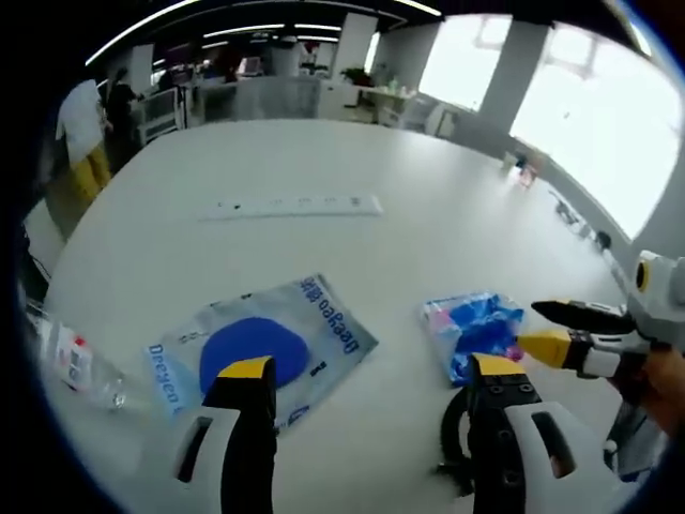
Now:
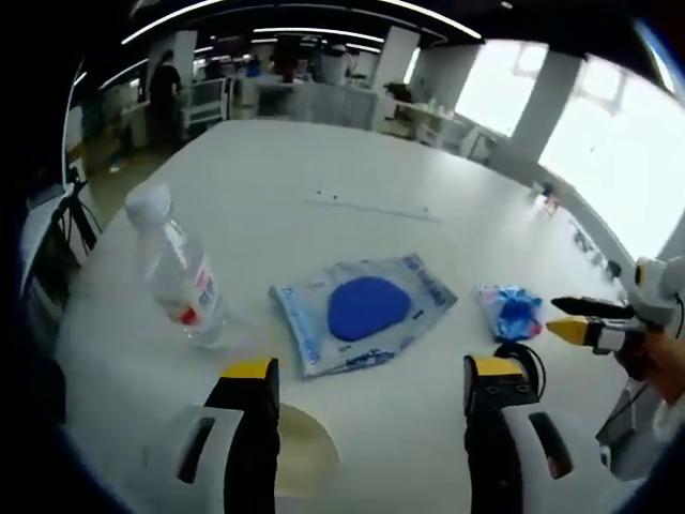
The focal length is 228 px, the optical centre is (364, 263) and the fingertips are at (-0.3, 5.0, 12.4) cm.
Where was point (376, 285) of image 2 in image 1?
[259, 330]
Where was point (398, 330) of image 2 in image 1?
[288, 395]
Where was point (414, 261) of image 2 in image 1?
[317, 286]
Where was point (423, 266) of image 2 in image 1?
[329, 291]
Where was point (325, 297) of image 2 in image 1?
[198, 353]
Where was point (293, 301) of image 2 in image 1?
[163, 362]
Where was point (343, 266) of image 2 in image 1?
[219, 306]
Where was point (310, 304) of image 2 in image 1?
[181, 364]
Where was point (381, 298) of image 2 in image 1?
[265, 348]
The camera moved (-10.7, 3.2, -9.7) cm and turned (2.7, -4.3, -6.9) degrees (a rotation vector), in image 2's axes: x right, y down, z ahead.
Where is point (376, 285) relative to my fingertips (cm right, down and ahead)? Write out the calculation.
Match in image 1: (259, 330)
Lens distortion: too large to triangulate
Depth by eye ≈ 29.0 cm
Right of the camera = (x - centre x) · depth / focal length = (376 - 364) · 29.0 / 228 = 1.5 cm
Down from the camera = (y - centre y) · depth / focal length = (285 - 263) · 29.0 / 228 = 2.8 cm
Offset = (right, down, depth) - fingertips = (1.5, 2.8, 29.0) - (-0.3, 5.0, 12.4) = (1.8, -2.2, 16.6) cm
Between the fingers? no
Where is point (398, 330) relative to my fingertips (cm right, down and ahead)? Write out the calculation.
Match in image 1: (288, 395)
Lens distortion: too large to triangulate
Depth by eye ≈ 25.9 cm
Right of the camera ≈ 4.0 cm
Down from the camera ≈ 7.9 cm
Offset = (right, down, depth) - fingertips = (4.0, 7.9, 25.9) - (-0.3, 5.0, 12.4) = (4.3, 2.9, 13.5) cm
Between the fingers? no
